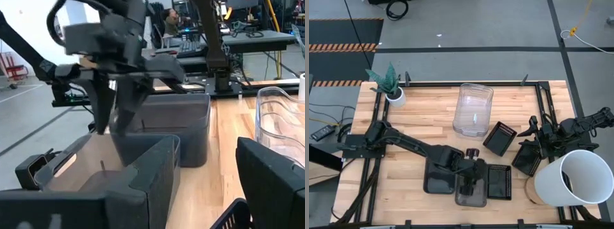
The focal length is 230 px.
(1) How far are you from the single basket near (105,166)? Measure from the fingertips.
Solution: Distance from the fingertips to the single basket near (105,166): 40.1 centimeters.
